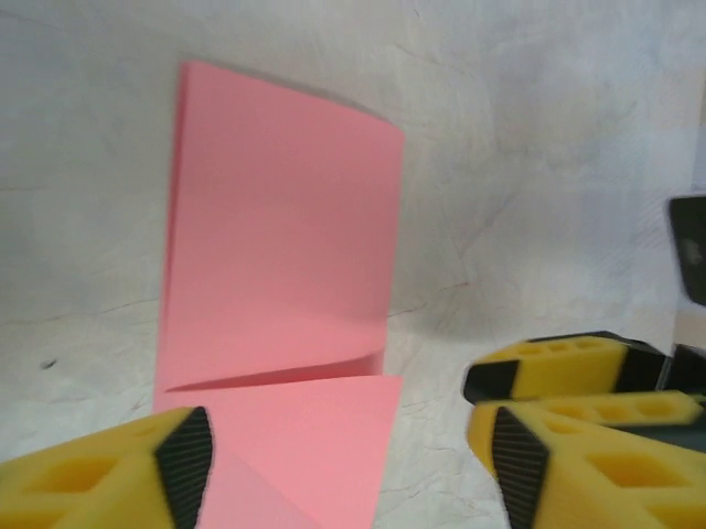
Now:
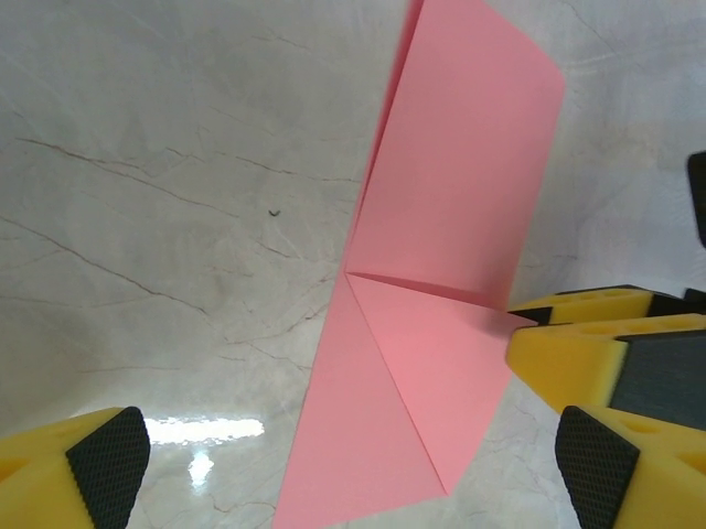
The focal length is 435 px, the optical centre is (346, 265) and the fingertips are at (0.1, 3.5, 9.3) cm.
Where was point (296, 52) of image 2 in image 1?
[32, 196]
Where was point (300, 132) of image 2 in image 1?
[62, 274]
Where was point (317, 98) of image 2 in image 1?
[75, 233]
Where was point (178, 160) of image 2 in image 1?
out of view
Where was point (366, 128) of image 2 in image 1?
[152, 243]
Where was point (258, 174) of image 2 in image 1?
[13, 333]
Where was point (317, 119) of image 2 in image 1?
[81, 254]
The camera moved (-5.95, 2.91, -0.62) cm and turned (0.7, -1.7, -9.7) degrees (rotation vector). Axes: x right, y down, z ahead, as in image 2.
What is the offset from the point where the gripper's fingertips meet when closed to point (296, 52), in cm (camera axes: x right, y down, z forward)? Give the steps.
Match in image 1: (32, 196)
Lens distortion: small
With the camera's turn undone = (32, 196) rotated by (-0.7, 1.7, 9.7) degrees = (67, 153)
Parallax in x = 67 - 296 = -229 px
Pixels from centre = 67 - 346 = -279 px
Depth = (focal length * move right - pixels from centre * move ahead) / parallax = (435 * (-5.95) - (-279) * (-0.62)) / (-229) = (-2588.25 - 172.98) / (-229) = -2761.23 / (-229) = 12.1 cm
Right of the camera = (x - centre x) * depth / focal length = (296 - 346) * 12.1 / 435 = -1.4 cm
Down from the camera = (y - centre y) * depth / focal length = (52 - 265) * 12.1 / 435 = -5.9 cm
From the fingertips = (right, down, depth) - fingertips = (-1.4, -5.9, 12.1) - (0.1, 3.5, 9.3) = (-1.5, -9.4, 2.8) cm
Between the fingers? no
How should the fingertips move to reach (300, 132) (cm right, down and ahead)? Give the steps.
Match in image 1: (62, 274)
Lens distortion: small
With the camera's turn undone = (62, 274) rotated by (-0.7, 1.7, 9.7) degrees = (82, 233)
Parallax in x = 82 - 300 = -218 px
Pixels from centre = 82 - 346 = -264 px
Depth = (focal length * move right - pixels from centre * move ahead) / parallax = (435 * (-5.95) - (-264) * (-0.62)) / (-218) = (-2588.25 - 163.68) / (-218) = -2751.93 / (-218) = 12.6 cm
Right of the camera = (x - centre x) * depth / focal length = (300 - 346) * 12.6 / 435 = -1.3 cm
Down from the camera = (y - centre y) * depth / focal length = (132 - 265) * 12.6 / 435 = -3.9 cm
From the fingertips = (right, down, depth) - fingertips = (-1.3, -3.9, 12.6) - (0.1, 3.5, 9.3) = (-1.4, -7.4, 3.3) cm
Between the fingers? no
